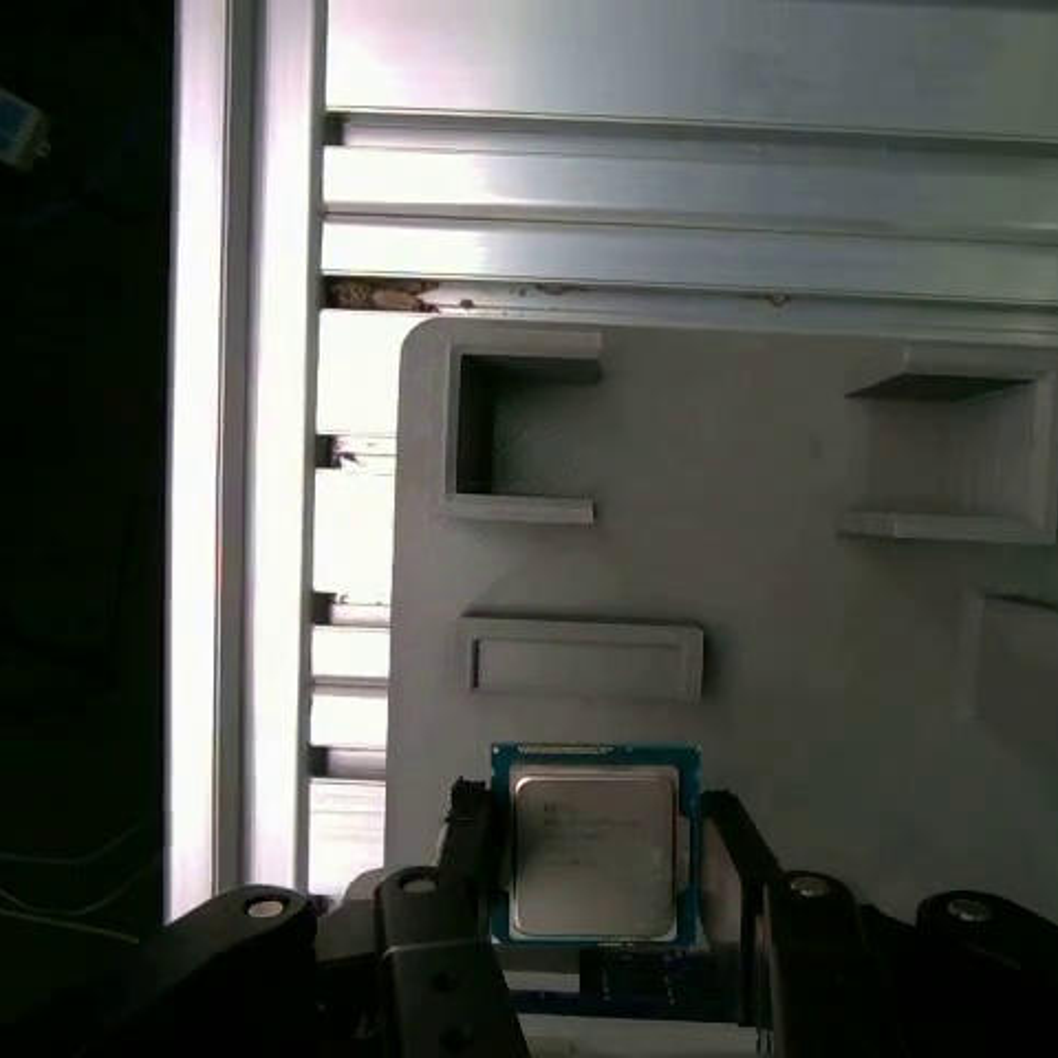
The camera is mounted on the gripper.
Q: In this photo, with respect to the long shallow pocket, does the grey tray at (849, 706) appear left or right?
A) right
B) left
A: A
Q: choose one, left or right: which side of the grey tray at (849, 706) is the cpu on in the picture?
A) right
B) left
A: B
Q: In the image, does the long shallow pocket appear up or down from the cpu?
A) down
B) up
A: B
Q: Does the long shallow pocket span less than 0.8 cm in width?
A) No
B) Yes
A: A
